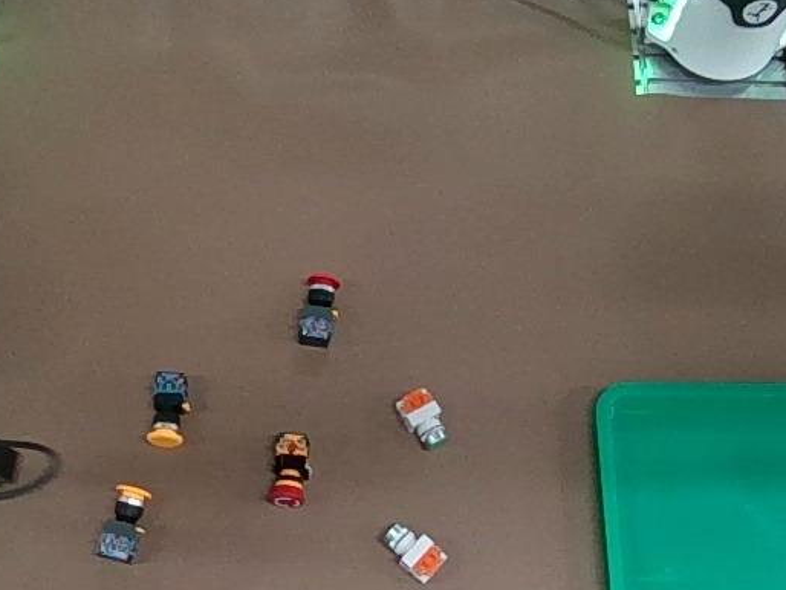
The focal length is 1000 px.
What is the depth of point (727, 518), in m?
1.069
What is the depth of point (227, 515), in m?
1.074
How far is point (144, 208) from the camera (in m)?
1.194
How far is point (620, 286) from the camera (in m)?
1.161
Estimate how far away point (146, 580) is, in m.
1.051
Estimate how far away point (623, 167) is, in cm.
120.8
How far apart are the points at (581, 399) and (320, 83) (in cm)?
50.4
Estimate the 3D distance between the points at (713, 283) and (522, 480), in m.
0.338
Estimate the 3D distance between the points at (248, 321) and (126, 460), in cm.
21.2
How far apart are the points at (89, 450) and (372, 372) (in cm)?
32.7
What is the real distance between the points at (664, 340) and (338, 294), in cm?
37.6
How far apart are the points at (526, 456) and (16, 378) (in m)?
0.577
